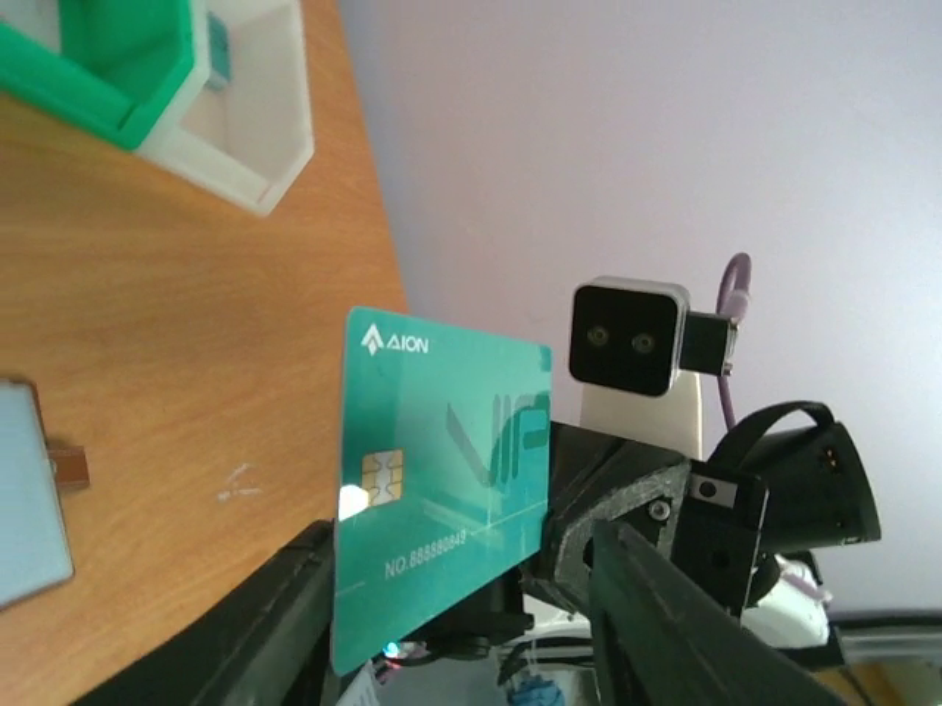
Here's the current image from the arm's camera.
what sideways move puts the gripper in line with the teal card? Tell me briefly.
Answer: Estimate: 5 mm to the left.
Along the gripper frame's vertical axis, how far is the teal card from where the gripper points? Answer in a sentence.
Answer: Move 15 mm up.
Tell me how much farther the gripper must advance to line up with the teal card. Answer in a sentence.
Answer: I'd say 23 mm.
